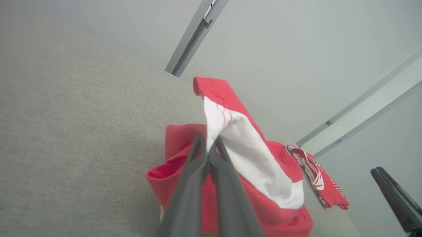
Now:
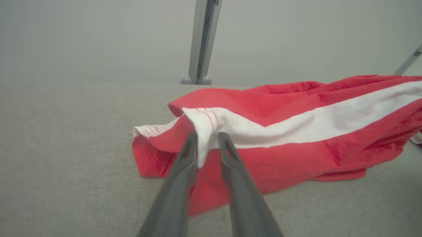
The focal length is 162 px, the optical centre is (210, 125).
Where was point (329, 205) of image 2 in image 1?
hidden
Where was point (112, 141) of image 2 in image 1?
[118, 71]
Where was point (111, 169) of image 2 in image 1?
[116, 83]
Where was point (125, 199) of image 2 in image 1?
[123, 99]
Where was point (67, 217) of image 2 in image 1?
[85, 91]
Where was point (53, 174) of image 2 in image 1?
[77, 68]
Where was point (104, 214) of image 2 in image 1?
[109, 100]
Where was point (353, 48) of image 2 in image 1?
[297, 101]
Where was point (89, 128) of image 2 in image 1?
[103, 57]
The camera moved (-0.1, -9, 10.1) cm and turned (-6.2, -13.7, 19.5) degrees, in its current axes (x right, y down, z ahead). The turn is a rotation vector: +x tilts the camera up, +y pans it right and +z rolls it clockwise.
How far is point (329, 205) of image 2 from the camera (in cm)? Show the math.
Match in image 1: hidden, so can't triangulate
Depth ≈ 16.9 cm
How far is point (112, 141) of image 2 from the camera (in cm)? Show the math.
Match in image 1: (118, 71)
Lens distortion: small
Without the rotation = (118, 71) rotated by (6.2, 13.7, -19.5) degrees = (147, 84)
Shift in y = 84 − 141 = -57 px
Pixels from centre = 84 − 125 = -41 px
Depth = (focal length × move down − pixels from centre × move ahead) / shift = (162 × (-9) − (-41) × 10.1) / (-57) = (-1458 − (-414.1)) / (-57) = -1043.9 / (-57) = 18.3 cm
